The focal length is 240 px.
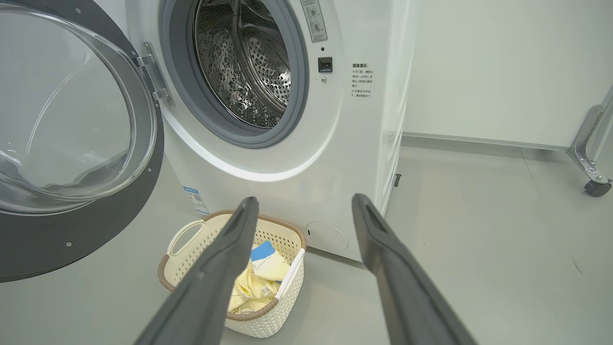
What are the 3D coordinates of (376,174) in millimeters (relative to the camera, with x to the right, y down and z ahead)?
(124, 6, 413)

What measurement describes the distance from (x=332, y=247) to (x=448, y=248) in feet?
1.011

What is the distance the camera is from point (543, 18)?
0.654m

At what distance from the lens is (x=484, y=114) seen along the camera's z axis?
0.853 m

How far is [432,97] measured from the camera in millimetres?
888

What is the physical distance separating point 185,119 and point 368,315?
0.609 m

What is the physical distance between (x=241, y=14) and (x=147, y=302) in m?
0.821

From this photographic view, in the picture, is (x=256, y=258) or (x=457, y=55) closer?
(x=256, y=258)

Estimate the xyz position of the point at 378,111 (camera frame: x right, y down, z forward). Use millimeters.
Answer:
(109, -88, 349)

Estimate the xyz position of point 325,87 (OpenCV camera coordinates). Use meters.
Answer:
(0.033, -0.134, 0.382)

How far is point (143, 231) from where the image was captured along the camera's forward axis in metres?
0.792

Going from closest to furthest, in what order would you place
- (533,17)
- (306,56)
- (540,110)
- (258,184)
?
(306,56), (258,184), (533,17), (540,110)

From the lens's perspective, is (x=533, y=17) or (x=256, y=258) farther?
(x=533, y=17)

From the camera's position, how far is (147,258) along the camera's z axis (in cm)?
69.5

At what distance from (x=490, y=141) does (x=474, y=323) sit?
0.713 meters

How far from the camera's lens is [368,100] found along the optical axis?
34.6 cm

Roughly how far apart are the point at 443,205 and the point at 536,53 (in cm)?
55.5

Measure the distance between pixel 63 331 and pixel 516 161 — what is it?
58.24 inches

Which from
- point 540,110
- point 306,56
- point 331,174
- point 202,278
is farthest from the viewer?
point 540,110

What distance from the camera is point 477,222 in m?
0.672

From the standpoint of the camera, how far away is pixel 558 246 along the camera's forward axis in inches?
22.57

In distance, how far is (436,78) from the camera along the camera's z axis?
33.44 inches

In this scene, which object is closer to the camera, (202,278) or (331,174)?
(202,278)
